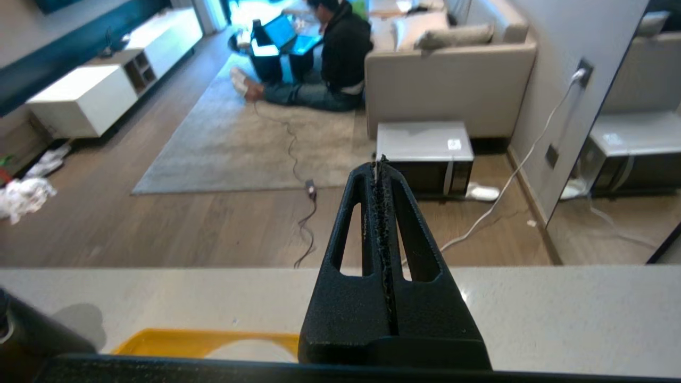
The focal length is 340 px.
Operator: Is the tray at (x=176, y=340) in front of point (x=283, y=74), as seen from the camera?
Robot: yes
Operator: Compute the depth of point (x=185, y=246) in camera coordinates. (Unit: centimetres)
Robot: 174.8 centimetres or so.
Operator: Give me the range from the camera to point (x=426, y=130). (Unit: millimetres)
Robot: Looks like 1922 millimetres.
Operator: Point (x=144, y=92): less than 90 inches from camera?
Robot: no
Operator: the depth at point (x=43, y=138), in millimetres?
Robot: The camera is 2459 millimetres from point (x=43, y=138).
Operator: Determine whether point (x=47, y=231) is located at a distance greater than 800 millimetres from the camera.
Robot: yes
